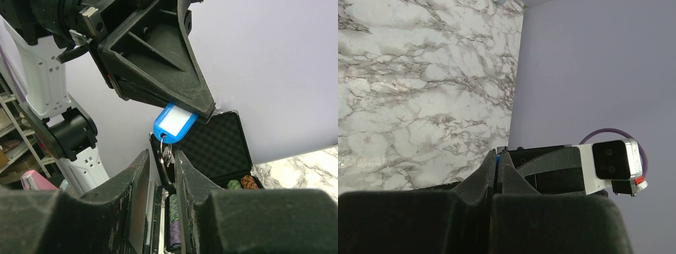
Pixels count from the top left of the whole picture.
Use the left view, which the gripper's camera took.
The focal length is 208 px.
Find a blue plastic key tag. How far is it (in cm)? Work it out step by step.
Pixel: (174, 123)
Opposite edges: (160, 141), (183, 109)
Span in the image = √((183 − 160)² + (141 − 109)²) = 39 px
Actual span ≈ 2.6 cm
Depth = focal length × actual span ÷ span in the image = 208 × 2.6 ÷ 39 = 13.9 cm
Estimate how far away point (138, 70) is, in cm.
14.0
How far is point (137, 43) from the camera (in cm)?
14.9
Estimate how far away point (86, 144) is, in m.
0.424
